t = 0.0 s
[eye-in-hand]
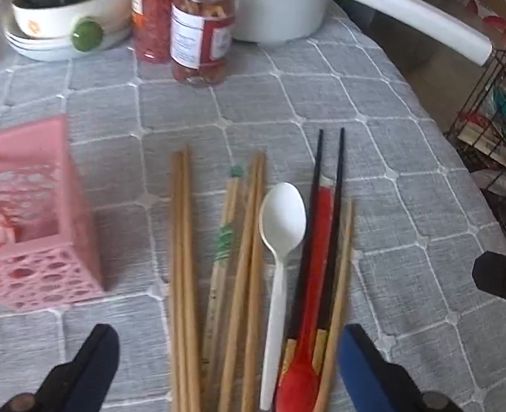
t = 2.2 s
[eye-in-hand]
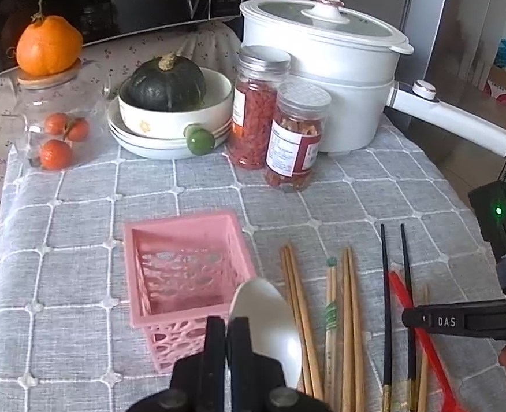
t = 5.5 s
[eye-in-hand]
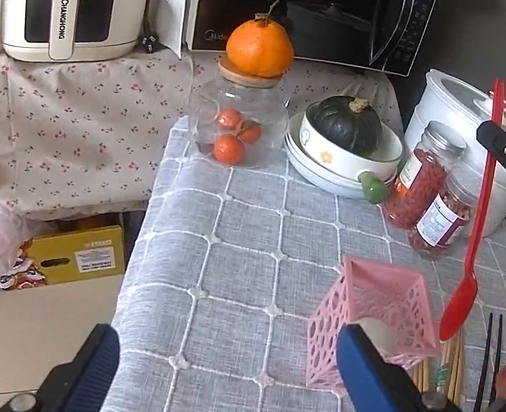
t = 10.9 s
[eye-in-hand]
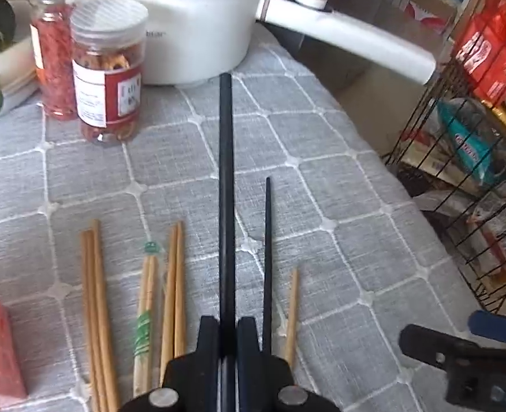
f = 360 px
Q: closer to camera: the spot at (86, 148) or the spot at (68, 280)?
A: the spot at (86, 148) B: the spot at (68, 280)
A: B
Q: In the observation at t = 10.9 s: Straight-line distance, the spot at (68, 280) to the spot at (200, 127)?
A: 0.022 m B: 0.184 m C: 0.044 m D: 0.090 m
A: B
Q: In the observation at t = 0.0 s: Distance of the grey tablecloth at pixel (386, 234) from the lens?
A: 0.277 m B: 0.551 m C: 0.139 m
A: A
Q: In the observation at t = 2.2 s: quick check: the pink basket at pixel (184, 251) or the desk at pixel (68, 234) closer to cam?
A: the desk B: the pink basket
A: B
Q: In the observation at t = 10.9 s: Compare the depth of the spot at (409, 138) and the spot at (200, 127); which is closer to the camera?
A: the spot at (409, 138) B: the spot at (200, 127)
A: B
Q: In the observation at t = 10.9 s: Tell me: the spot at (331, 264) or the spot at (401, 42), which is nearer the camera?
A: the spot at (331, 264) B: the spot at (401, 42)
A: A
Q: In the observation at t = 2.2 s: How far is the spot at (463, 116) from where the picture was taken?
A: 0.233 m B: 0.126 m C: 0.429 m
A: C
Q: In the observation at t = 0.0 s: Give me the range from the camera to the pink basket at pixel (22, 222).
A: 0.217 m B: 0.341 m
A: A
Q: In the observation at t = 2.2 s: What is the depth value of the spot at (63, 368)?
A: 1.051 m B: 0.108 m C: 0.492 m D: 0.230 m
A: D
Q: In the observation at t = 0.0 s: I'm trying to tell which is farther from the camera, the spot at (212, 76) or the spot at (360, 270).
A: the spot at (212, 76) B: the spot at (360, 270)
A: A
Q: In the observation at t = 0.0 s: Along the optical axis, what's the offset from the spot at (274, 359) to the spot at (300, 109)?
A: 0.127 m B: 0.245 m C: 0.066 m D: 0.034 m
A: A
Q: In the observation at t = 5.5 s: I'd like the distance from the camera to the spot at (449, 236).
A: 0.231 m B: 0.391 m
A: B
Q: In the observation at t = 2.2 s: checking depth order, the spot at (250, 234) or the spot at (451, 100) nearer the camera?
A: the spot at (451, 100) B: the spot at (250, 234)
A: B
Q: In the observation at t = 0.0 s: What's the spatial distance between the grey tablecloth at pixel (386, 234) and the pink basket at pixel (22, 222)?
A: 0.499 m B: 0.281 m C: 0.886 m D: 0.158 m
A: B
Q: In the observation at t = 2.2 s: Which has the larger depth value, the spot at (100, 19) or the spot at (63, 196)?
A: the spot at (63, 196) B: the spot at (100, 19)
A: B
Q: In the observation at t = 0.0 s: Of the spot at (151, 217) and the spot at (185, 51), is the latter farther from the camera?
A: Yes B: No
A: A
